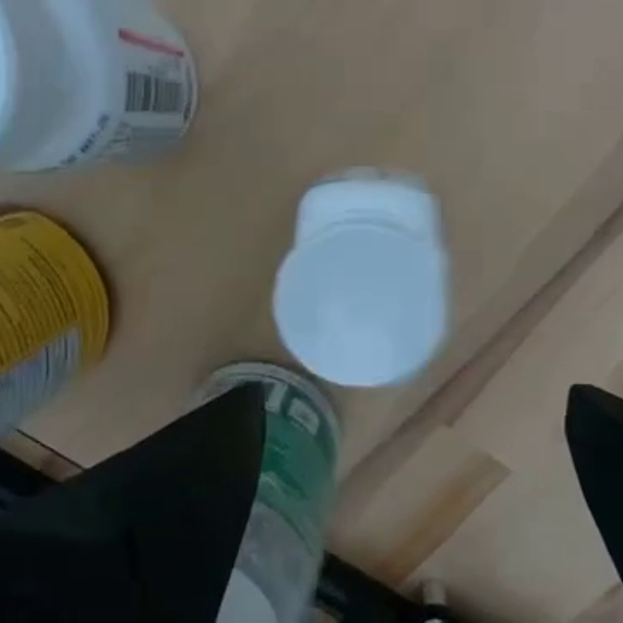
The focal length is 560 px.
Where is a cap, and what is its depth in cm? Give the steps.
Position in the image: (362, 279)
Opposite edges: (277, 278), (447, 278)
Apparent size = 447 − 277 = 170 px
Physical size ≈ 3.8 cm
Depth = focal length × physical size ÷ apparent size = 560 × 3.8 ÷ 170 = 12.5 cm
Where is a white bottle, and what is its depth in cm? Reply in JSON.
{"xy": [23, 85], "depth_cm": 11.0}
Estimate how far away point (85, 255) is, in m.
0.203
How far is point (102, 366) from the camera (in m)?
0.226
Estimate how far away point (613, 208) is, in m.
0.243
